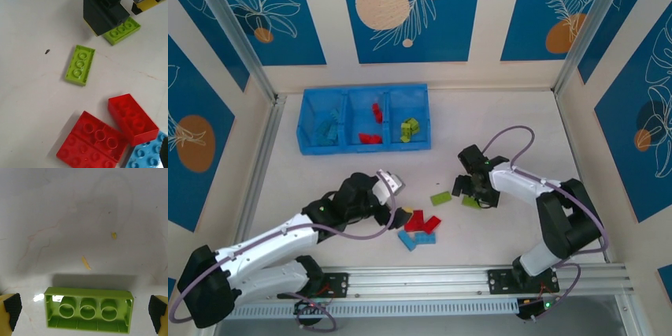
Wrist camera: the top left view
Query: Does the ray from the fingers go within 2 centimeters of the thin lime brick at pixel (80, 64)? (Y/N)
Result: N.
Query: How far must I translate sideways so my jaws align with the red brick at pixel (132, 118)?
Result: It comes to 0.076 meters right.
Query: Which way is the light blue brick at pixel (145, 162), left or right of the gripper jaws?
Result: Going by the photo, right.
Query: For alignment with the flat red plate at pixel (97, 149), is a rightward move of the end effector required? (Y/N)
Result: Y.
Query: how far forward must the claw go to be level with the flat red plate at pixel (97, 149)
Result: 0.083 meters along the approach axis.
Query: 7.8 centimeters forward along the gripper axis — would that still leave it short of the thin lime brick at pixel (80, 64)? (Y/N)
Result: Y.
